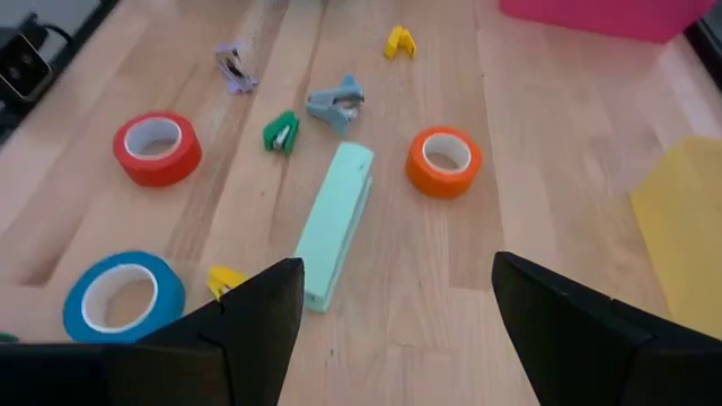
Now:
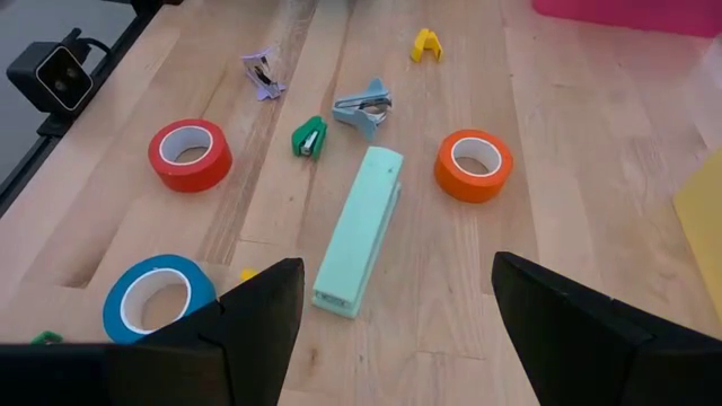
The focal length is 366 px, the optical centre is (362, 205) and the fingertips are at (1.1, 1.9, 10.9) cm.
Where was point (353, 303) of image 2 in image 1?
[324, 298]
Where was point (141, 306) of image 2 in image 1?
[104, 304]
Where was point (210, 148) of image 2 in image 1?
[178, 141]
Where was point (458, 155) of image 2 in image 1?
[429, 151]
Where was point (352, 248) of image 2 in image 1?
[323, 244]
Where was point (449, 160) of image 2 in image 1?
[420, 157]
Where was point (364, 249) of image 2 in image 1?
[336, 245]
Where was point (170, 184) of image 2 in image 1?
[136, 178]
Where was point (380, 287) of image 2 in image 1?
[350, 282]
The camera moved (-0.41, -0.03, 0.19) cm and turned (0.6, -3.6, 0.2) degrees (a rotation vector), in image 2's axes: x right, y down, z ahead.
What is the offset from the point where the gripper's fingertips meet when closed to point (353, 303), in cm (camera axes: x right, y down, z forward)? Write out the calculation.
In image 1: (324, 298)
Lens distortion: small
Corrected for the turn = (324, 298) rotated by (-0.6, 3.6, -0.2) degrees = (347, 302)
Shift in x = 347 - 353 = -6 px, too small to triangulate
Estimated depth ≈ 23.3 cm
Right of the camera = (x - centre x) · depth / focal length = (353 - 362) · 23.3 / 366 = -0.6 cm
Down from the camera = (y - centre y) · depth / focal length = (303 - 205) · 23.3 / 366 = 6.2 cm
From the fingertips = (right, down, depth) - fingertips = (-0.6, 6.2, 23.3) - (1.1, 1.9, 10.9) = (-1.7, 4.3, 12.4) cm
Would the fingertips close on that exact spot? no
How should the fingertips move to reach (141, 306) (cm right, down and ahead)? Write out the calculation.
In image 1: (104, 304)
Lens distortion: small
Corrected for the turn = (104, 304) rotated by (-0.6, 3.6, -0.2) degrees = (137, 305)
Shift in x = 137 - 141 = -4 px, too small to triangulate
Estimated depth ≈ 24.1 cm
Right of the camera ≈ -14.8 cm
Down from the camera ≈ 6.7 cm
From the fingertips = (right, down, depth) - fingertips = (-14.8, 6.7, 24.1) - (1.1, 1.9, 10.9) = (-15.9, 4.8, 13.2) cm
Would the fingertips close on that exact spot? no
